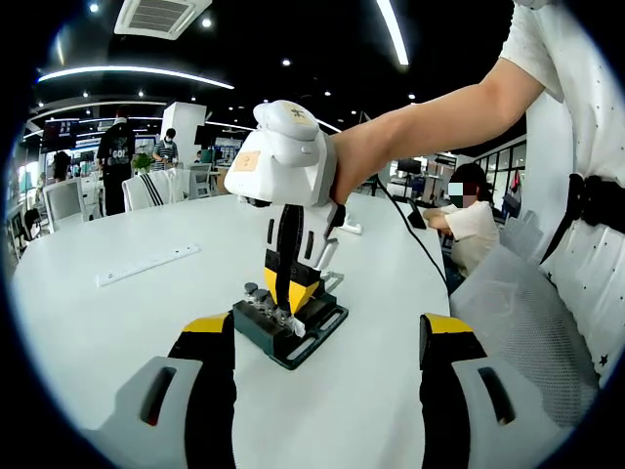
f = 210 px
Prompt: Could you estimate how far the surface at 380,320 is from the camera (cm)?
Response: 30 cm

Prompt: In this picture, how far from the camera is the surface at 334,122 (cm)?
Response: 541 cm

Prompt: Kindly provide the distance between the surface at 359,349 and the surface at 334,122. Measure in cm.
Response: 610 cm

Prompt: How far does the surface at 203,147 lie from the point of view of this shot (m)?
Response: 3.16 m

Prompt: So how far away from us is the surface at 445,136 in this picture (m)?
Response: 0.16 m

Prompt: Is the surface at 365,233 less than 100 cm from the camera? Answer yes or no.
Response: yes

